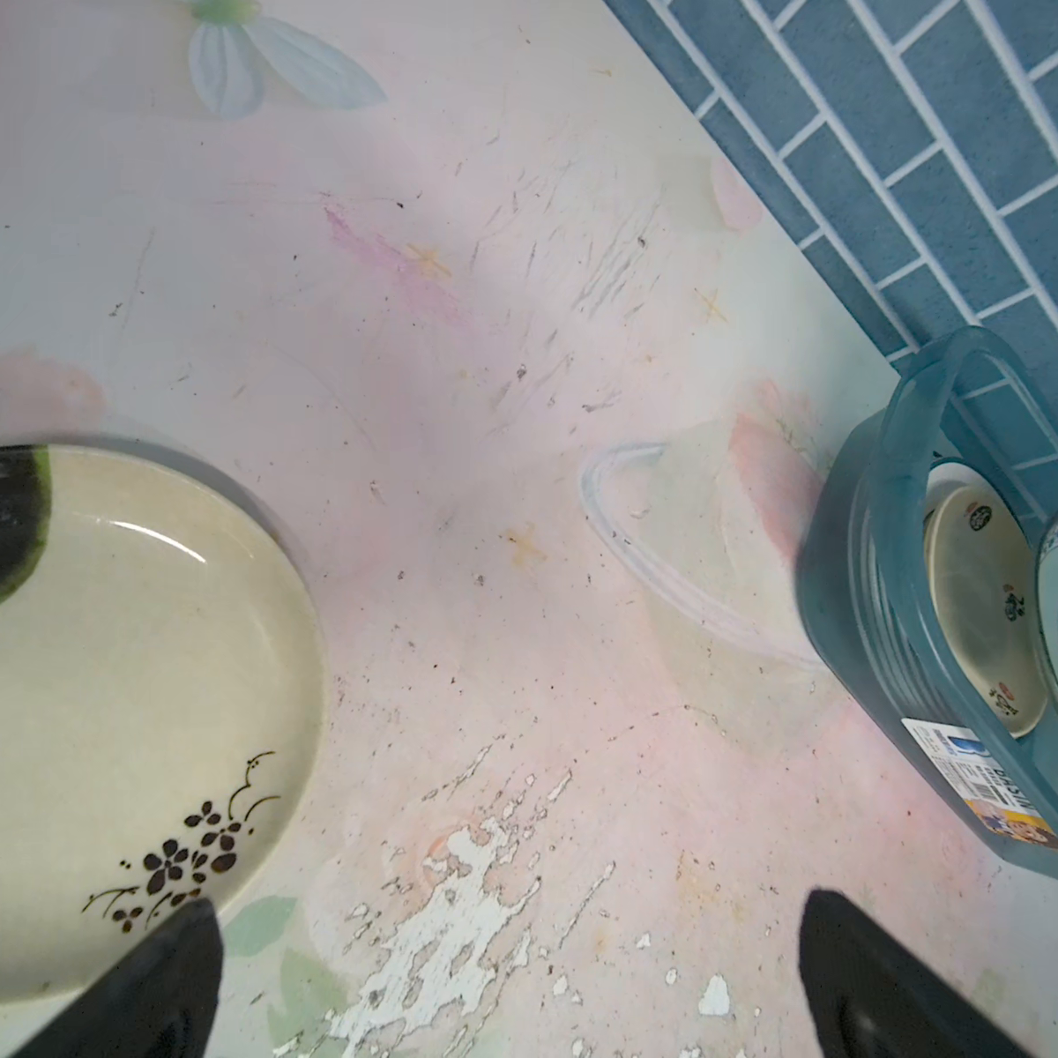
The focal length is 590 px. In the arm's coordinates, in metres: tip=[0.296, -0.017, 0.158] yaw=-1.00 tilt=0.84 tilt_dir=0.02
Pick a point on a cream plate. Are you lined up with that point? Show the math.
Cream plate: at (4, 707)
Spot straight below the gripper: (309, 793)
Error right in the image ≈ -0.093 m
Error up in the image ≈ 0.030 m
Image right, in the arm's axes = (cos(yaw), sin(yaw)) = (cos(-1.00), sin(-1.00)) = (0.540, -0.841)
Image up, in the arm's axes = (-sin(yaw), cos(yaw)) = (0.841, 0.540)
Move = error right × image right + error up × image up = -0.093 × (0.540, -0.841) + 0.030 × (0.841, 0.540) = (-0.025, 0.094) m
Goal = tip + move = (0.296, -0.017) + (-0.025, 0.094) = (0.271, 0.077) m
Distance to move = √((-0.025)² + 0.094²) = 0.097 m
Lined up (within 0.02 m)? 0.097 ≥ 0.02, so no
